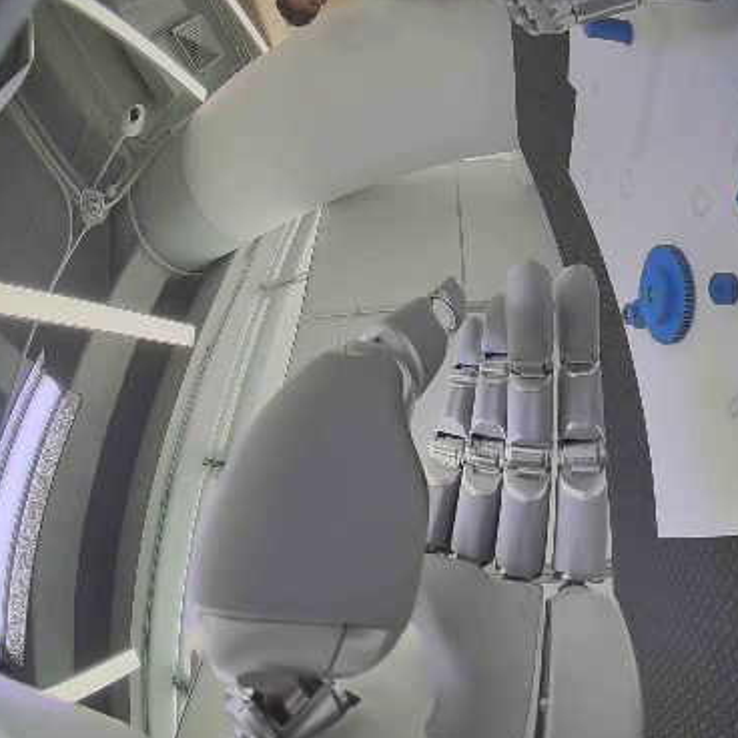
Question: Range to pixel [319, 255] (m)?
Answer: Close to 1.557 m.

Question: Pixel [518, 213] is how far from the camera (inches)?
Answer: That's 46.3 in.

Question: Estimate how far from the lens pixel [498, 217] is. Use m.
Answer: Somewhere near 1.206 m.

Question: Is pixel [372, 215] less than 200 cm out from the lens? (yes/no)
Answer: yes

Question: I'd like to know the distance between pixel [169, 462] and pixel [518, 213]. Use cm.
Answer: About 203.5 cm, straight-line.

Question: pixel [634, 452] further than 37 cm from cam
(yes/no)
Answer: no

